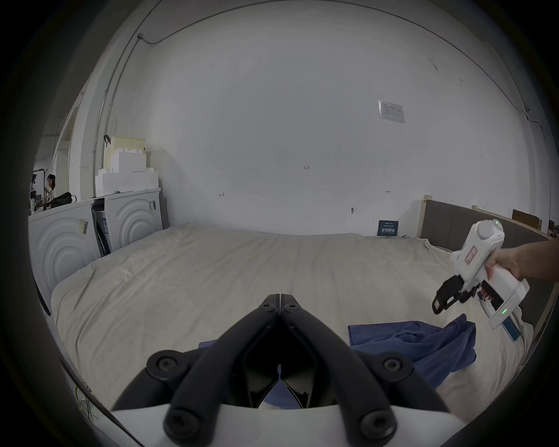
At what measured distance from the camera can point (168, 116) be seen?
1.12 metres

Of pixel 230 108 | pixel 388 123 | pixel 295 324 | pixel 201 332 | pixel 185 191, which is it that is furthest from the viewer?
pixel 185 191

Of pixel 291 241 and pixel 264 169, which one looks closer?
pixel 291 241

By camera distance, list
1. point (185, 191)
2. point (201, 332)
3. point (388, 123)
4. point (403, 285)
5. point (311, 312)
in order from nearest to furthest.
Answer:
1. point (201, 332)
2. point (311, 312)
3. point (403, 285)
4. point (388, 123)
5. point (185, 191)

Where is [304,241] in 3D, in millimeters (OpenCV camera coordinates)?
(143, 106, 961)

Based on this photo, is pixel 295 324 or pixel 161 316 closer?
pixel 295 324

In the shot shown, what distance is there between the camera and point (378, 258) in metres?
0.70

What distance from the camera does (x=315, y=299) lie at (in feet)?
1.49

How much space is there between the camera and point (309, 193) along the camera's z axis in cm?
111.3

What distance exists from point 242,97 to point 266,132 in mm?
381

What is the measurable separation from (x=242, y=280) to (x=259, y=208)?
2.345ft

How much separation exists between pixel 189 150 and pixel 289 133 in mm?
847

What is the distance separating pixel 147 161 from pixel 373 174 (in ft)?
6.76

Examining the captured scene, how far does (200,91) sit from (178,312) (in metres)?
1.61

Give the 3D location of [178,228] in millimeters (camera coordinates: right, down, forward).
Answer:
(-785, 36, 1129)

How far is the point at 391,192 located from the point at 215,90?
1.61 m

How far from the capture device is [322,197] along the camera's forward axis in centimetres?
110.7

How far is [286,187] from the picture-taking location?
112.9 cm

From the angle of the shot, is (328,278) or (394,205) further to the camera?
(394,205)

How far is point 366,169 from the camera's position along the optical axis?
3.327 feet

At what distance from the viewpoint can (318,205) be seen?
1123mm

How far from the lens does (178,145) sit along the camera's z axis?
117.5 centimetres

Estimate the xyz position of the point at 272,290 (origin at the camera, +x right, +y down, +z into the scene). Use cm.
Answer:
(-2.5, 21.2, 49.7)
